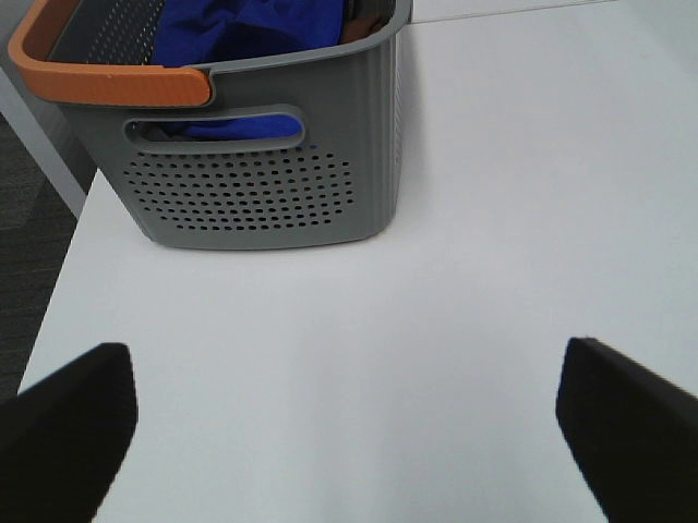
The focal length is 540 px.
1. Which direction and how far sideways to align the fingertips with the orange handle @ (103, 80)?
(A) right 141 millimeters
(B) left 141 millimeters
B
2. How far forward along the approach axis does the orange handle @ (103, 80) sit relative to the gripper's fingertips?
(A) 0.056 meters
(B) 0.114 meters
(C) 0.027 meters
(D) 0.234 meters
D
